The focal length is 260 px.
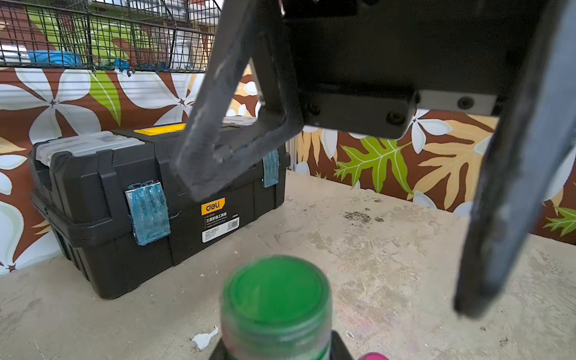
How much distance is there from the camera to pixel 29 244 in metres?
0.444

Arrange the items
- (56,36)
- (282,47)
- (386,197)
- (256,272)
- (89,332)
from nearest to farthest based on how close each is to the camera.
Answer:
(256,272) → (282,47) → (89,332) → (56,36) → (386,197)

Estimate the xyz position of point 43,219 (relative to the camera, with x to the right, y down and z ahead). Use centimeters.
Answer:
(-42.9, 6.6, 45.2)

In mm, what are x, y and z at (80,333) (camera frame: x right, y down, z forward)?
(-247, 171, 300)

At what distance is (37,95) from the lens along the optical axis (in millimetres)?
423

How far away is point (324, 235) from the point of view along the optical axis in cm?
50.6

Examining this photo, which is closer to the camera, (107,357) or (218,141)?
(218,141)

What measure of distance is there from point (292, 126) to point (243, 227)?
16.56 inches

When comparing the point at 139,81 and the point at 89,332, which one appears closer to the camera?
the point at 89,332

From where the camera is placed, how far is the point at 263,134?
117 mm

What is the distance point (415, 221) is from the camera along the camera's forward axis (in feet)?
1.851

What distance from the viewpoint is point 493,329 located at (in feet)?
1.040

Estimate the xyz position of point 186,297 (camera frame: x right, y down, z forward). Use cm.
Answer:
(-14.1, 15.3, 35.4)

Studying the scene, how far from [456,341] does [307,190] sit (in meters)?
0.464

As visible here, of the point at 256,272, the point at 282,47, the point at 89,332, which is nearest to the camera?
the point at 256,272

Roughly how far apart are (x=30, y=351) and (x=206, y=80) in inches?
15.08

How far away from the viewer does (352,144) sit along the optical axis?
0.786 meters

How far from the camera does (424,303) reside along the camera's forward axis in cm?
35.4

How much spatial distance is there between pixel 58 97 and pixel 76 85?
0.113 feet

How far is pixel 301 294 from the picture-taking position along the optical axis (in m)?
0.071

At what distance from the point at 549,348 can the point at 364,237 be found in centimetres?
27.0

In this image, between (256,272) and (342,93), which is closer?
(256,272)

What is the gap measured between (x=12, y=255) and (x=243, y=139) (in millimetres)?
564
